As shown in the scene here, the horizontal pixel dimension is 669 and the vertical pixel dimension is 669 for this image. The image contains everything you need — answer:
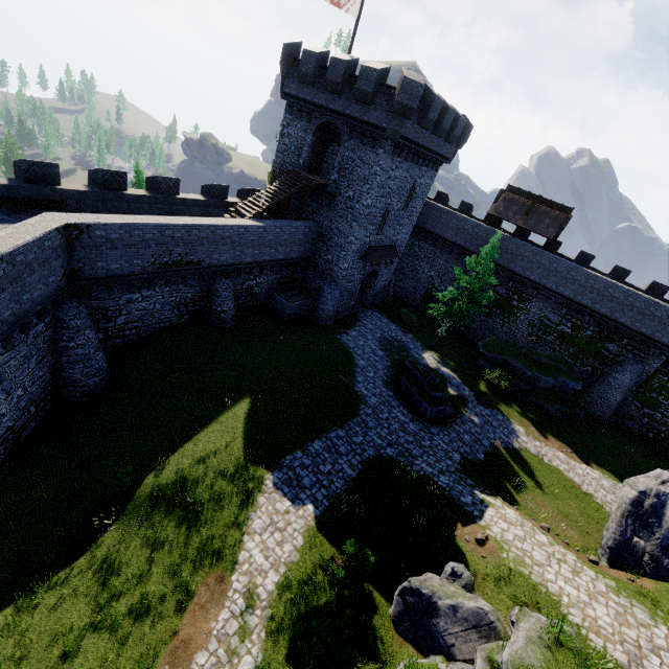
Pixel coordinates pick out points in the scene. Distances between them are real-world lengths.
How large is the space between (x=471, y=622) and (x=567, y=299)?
27.9m

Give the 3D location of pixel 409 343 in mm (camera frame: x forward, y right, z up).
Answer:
(29125, 6508, -774)

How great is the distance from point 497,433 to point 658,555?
999 cm

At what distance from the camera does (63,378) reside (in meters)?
16.1

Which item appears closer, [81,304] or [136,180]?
[81,304]

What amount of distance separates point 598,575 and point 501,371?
58.1 feet

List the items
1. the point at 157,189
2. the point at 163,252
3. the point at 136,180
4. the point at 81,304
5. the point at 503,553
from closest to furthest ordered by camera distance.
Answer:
the point at 503,553
the point at 81,304
the point at 163,252
the point at 157,189
the point at 136,180

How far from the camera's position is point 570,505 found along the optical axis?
61.5ft

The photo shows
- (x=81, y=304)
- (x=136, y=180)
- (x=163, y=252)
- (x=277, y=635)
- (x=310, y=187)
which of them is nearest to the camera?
(x=277, y=635)

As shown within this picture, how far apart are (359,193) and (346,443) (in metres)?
16.9

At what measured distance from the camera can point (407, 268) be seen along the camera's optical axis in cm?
3784

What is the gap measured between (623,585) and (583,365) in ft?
75.5

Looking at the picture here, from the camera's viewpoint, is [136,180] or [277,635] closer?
[277,635]

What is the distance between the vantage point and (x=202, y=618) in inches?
404

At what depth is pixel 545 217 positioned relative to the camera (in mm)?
29812

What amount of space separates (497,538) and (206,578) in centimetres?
1068

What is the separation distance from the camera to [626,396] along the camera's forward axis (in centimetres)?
2877

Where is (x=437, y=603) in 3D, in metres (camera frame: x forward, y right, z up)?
(10.52, 3.24, -8.46)

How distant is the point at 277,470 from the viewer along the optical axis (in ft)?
48.6

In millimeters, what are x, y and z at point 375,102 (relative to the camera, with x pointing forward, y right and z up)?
(20969, 2588, 14514)

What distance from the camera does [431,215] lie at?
113 ft

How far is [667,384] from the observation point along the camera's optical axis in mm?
27000

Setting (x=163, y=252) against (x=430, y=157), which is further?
(x=430, y=157)
